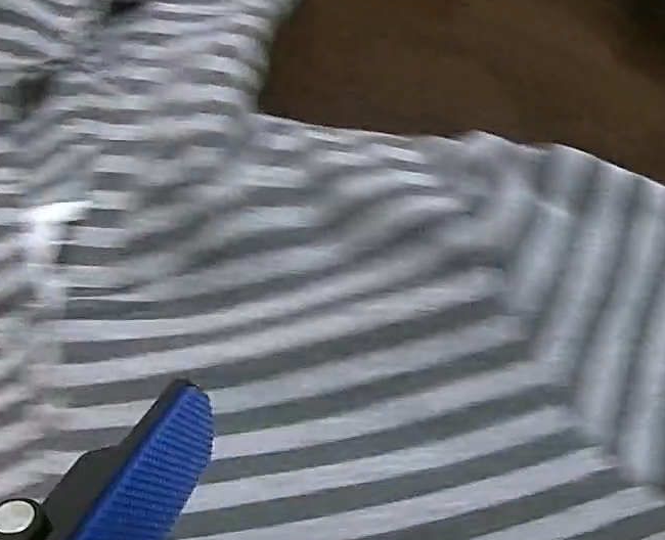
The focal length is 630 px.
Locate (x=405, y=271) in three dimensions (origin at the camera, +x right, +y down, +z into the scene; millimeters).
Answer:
(25, 1, 216)

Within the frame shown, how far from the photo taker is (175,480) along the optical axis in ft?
0.337

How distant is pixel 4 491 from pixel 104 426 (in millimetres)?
52

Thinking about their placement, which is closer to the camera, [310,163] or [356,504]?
[356,504]

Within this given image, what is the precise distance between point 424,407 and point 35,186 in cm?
20.8

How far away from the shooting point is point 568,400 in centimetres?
18.8

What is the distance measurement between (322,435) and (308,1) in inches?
9.61

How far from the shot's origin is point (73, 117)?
297 mm

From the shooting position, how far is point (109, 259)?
0.244 meters

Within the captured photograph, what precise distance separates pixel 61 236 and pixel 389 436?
0.542 feet

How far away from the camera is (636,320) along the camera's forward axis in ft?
0.646

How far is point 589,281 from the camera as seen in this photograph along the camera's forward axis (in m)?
0.203

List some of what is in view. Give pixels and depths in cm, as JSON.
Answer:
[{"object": "brown bed cover", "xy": [557, 26], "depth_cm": 29.3}, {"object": "grey striped hoodie", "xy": [352, 353], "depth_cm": 21.0}]

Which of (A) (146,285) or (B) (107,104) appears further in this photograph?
(B) (107,104)

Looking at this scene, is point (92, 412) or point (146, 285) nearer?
point (92, 412)

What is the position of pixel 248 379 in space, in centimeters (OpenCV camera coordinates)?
(-3.0, 3.8, 21.3)

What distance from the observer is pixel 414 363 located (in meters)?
0.204

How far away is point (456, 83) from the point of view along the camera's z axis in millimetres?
282
